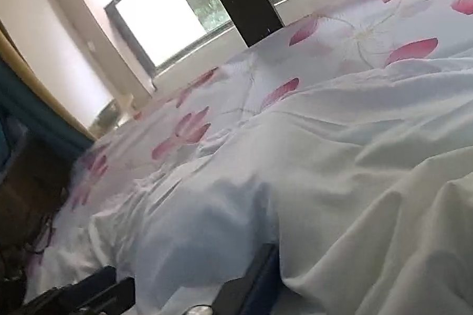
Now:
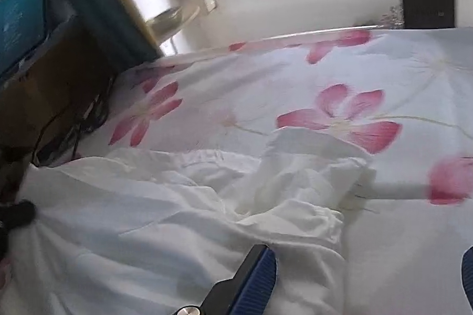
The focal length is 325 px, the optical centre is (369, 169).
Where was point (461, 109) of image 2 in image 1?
[249, 95]
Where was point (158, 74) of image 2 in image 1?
[95, 155]
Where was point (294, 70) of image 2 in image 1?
[168, 116]
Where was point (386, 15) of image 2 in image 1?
hidden
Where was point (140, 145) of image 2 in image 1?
[87, 203]
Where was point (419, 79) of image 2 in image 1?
[232, 87]
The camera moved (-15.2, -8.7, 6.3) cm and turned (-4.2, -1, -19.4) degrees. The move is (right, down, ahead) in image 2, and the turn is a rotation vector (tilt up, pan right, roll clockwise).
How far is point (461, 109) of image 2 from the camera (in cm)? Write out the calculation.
In image 1: (249, 95)
Lens distortion: too large to triangulate
Depth by eye: about 24.0 cm
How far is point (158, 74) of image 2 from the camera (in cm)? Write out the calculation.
In image 1: (95, 155)
Lens distortion: too large to triangulate
Depth by eye: about 37.1 cm
